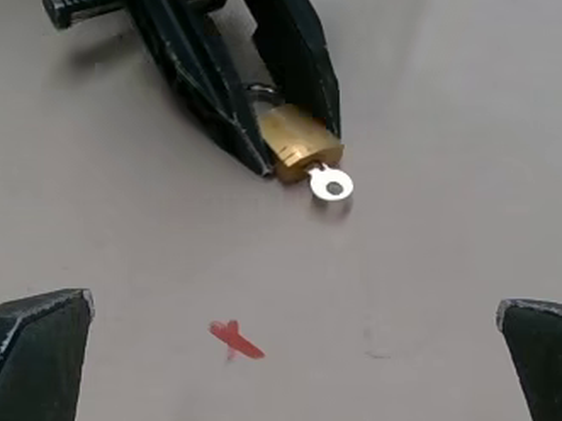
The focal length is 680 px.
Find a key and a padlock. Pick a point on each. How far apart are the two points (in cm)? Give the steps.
Key: at (330, 182), depth ≈ 20.6 cm
Padlock: at (296, 143), depth ≈ 20.9 cm
Gap across the image ≈ 1.6 cm
Depth gap = 20.9 - 20.6 = 0.3 cm
Distance = sqrt(gap across the image^2 + depth gap^2) = sqrt(1.6^2 + 0.3^2) = 1.6 cm
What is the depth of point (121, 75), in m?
0.232
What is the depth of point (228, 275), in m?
0.190
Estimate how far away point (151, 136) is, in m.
0.218
